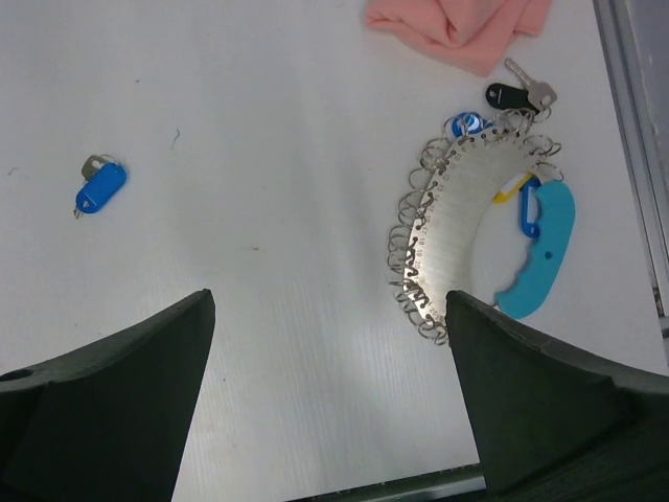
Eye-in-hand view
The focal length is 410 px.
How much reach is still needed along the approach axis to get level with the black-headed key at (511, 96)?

About 22.7 cm.

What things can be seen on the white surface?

There is a pink cloth, a key with a blue tag, a key with a black tag, and a curved metal plate with many rings, a blue handle and some blue and yellow tags.

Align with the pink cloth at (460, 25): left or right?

Right.

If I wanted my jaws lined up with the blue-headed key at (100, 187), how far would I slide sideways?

Left by 18.5 cm.

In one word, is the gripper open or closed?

Open

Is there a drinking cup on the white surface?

No, there isn't.

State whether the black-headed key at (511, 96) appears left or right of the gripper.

Right.

